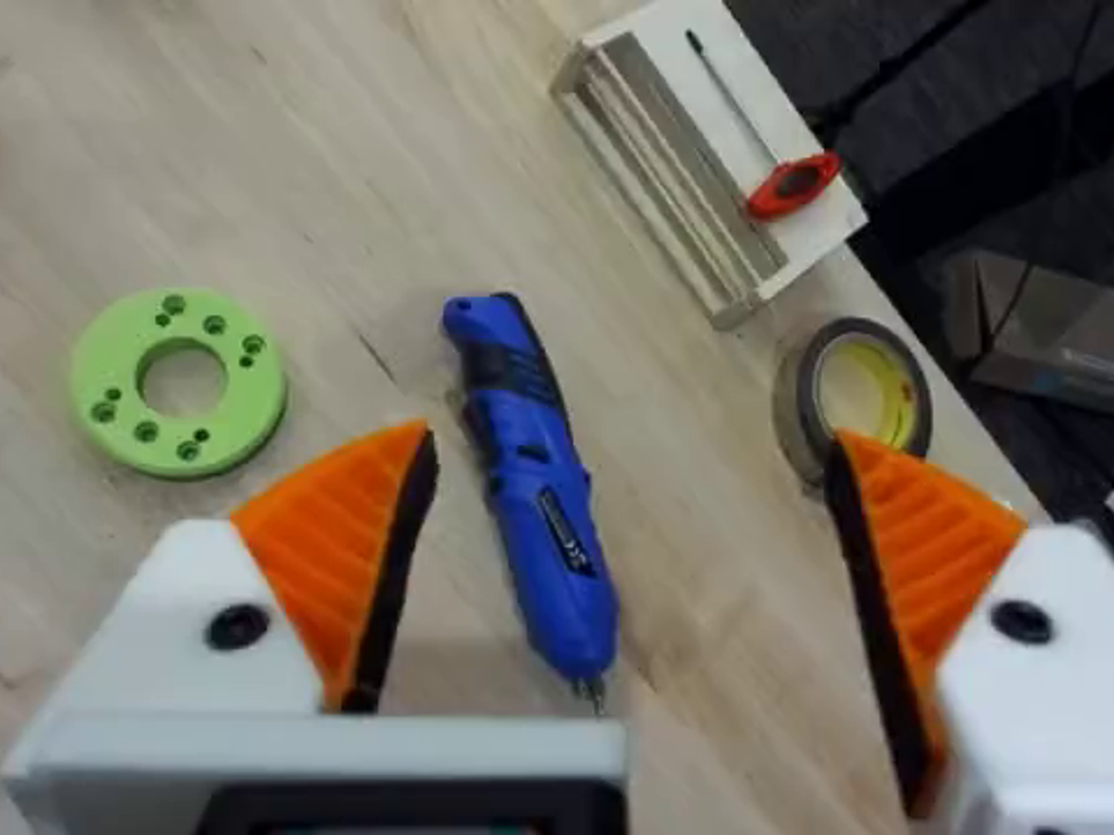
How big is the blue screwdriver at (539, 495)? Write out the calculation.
Real size: about 22.4 cm
Endpoints: (480, 297), (603, 704)
Size in the image = sqrt((603 - 480)^2 + (704 - 297)^2) = 425 px
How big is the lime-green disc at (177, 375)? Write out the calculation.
Real size: about 8.9 cm
Endpoints: (177, 288), (177, 476)
Size in the image = 476 - 288 = 188 px
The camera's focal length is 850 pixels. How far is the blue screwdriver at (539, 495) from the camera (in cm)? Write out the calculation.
Distance from the camera = focal length * real size / size in the image = 850 * 22.4 / 425 = 44.8 cm
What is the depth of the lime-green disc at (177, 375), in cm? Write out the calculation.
Distance from the camera = focal length * real size / size in the image = 850 * 8.9 / 188 = 40.2 cm
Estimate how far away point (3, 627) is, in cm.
35.5
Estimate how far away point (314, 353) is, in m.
0.43
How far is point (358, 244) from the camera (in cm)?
45.4
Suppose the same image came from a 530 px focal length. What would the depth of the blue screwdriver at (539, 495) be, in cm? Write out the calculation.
Distance from the camera = focal length * real size / size in the image = 530 * 22.4 / 425 = 27.9 cm
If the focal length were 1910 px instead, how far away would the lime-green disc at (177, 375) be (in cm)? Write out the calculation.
Distance from the camera = focal length * real size / size in the image = 1910 * 8.9 / 188 = 90.4 cm
